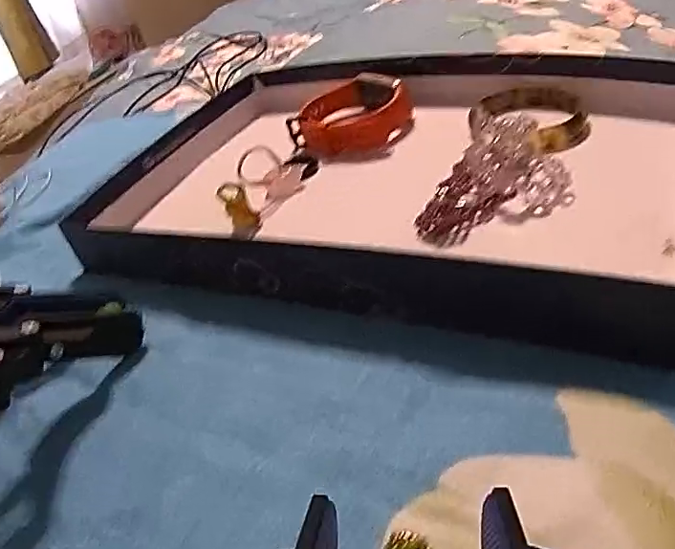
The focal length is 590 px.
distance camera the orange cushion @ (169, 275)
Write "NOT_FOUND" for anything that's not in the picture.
NOT_FOUND
depth from camera for the spot at (351, 390)
181 millimeters
Compute the depth of the spot at (426, 367) in camera coordinates.
180 millimeters
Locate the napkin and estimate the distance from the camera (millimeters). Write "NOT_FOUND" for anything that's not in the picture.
NOT_FOUND
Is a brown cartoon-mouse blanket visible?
no
Depth check: which is nearer the camera, the spot at (654, 282) or the dark blue box tray @ (402, 290)? Write "NOT_FOUND" for anything that's not in the picture.
the spot at (654, 282)
